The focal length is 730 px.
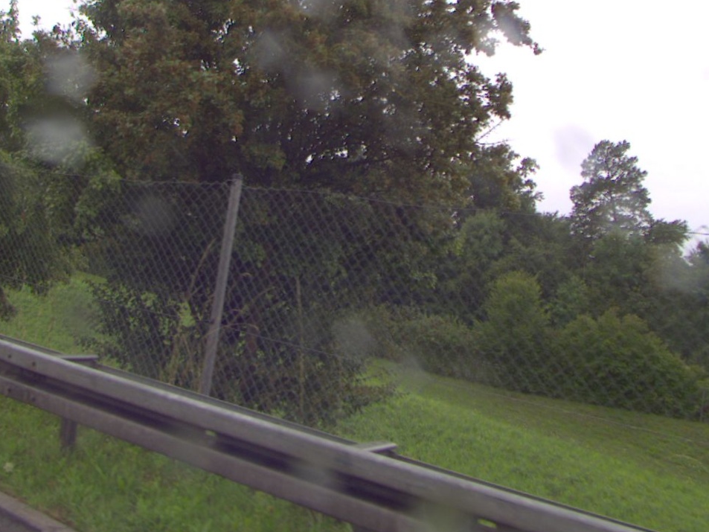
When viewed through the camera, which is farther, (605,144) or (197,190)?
(605,144)

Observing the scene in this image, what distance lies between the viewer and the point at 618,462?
31.1m

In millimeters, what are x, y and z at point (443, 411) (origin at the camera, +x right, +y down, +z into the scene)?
(3964, 6421, 34252)

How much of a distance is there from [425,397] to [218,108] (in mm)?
30302

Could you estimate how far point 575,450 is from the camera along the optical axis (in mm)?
31812

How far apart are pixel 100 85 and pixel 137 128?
1.01m

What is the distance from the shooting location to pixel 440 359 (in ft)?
145

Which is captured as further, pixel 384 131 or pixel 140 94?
pixel 384 131

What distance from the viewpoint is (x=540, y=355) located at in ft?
136

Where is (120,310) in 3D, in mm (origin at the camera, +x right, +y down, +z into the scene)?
(-3890, 712, 11849)

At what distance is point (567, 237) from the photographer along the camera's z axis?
7308cm

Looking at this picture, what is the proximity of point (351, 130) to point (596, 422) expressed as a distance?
31639 mm

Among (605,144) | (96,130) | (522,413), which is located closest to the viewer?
(96,130)

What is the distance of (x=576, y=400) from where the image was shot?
40562 mm

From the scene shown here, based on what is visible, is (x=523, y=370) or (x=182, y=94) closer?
(x=182, y=94)

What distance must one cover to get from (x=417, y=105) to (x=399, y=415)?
25827mm

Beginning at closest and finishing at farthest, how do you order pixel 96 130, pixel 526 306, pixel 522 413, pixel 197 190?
pixel 96 130, pixel 197 190, pixel 522 413, pixel 526 306

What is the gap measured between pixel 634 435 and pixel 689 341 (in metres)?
26.9

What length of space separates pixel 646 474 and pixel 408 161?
2457cm

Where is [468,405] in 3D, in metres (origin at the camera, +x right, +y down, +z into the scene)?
(5.59, 6.68, 37.56)

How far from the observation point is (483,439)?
31600mm

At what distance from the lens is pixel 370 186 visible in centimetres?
950

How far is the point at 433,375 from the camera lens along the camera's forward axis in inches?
1708
